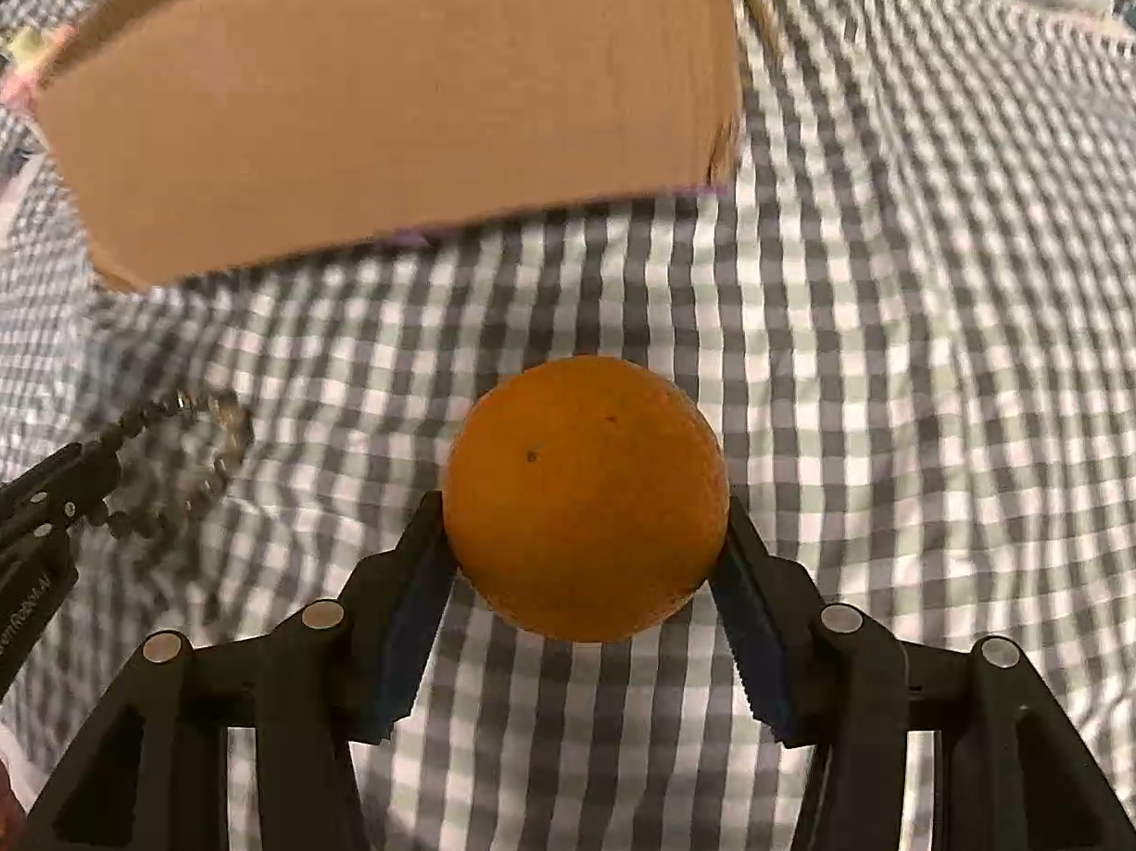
When the cardboard box at (472, 10) is moved to the orange at (585, 479), is the motion up or down in the image? Down
The cardboard box at (472, 10) is the target. Does the orange at (585, 479) need to go farther from the camera or closer to it to reach it? Answer with one word. Farther
Is the orange at (585, 479) narrow enough for the jaws at an opening of 7.3 cm? Reply YES or NO. YES
